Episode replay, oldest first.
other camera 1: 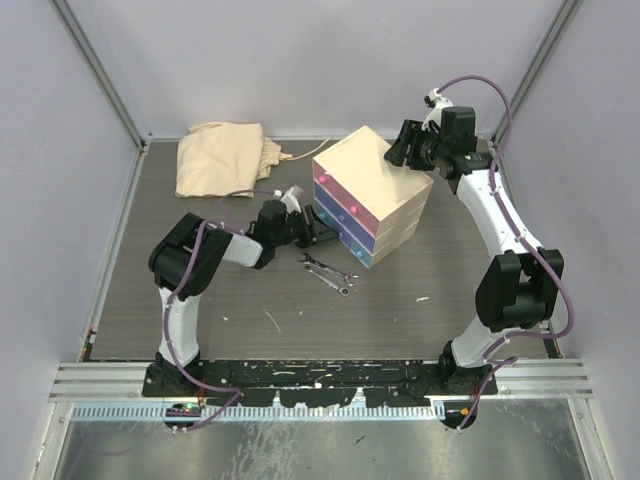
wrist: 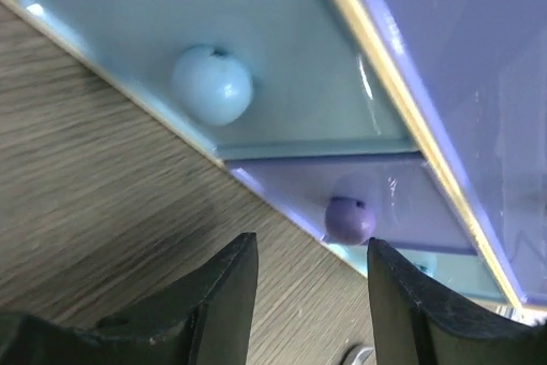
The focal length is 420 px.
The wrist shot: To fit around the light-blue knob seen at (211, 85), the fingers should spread 1.9 centimetres.
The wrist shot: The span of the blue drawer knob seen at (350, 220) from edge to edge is 1.8 centimetres.
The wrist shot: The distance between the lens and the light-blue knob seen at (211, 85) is 9.4 centimetres.
